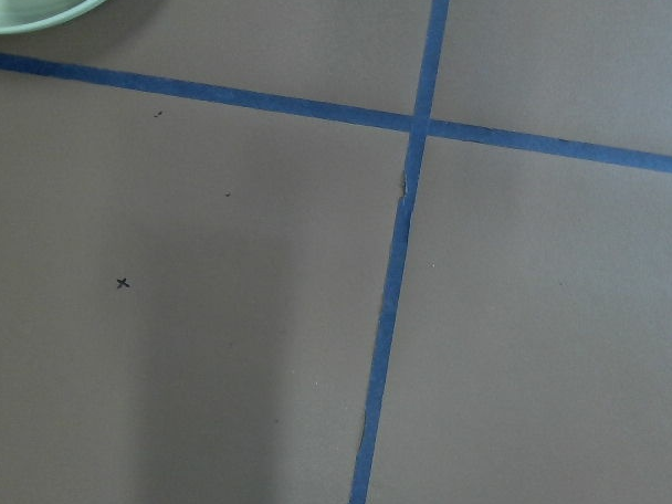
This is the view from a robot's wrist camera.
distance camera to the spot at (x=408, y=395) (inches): 12.6
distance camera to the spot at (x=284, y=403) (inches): 12.6
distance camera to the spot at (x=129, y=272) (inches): 12.5
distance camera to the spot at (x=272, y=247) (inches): 12.4
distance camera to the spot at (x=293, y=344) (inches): 12.6
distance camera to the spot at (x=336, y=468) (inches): 12.7
